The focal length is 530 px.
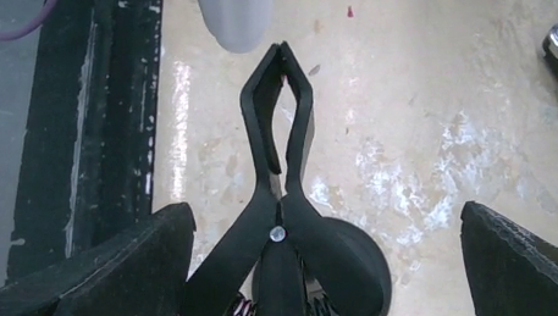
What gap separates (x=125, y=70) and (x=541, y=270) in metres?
0.452

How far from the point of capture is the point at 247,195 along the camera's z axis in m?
0.450

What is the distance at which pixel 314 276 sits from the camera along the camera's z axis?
0.136m

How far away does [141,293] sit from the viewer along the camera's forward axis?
107mm

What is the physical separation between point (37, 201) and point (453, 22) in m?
0.396

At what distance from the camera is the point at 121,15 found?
20.00 inches

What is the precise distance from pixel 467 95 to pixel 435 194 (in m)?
0.095

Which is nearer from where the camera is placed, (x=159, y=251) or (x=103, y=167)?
(x=159, y=251)

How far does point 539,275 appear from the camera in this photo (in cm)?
9.2

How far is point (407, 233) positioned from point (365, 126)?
9.9 cm

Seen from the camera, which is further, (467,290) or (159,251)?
(467,290)

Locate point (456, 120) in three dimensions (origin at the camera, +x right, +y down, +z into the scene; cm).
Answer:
(15.5, -3.3, 44.9)

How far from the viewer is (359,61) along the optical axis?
0.474 metres

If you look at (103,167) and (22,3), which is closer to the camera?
(103,167)

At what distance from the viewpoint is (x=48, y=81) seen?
492mm

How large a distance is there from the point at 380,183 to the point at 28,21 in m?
0.357

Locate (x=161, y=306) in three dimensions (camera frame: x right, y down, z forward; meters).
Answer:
(-0.026, 0.033, 0.120)

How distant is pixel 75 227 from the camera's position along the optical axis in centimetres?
45.1

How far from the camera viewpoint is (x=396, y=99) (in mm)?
460

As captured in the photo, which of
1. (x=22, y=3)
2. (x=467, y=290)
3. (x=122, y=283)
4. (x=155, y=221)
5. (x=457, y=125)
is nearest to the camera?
(x=122, y=283)

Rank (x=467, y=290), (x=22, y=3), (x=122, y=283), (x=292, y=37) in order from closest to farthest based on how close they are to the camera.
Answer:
(x=122, y=283) < (x=467, y=290) < (x=292, y=37) < (x=22, y=3)

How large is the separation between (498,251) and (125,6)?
0.471m

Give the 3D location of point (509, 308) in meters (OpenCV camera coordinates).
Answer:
(0.047, 0.030, 0.103)
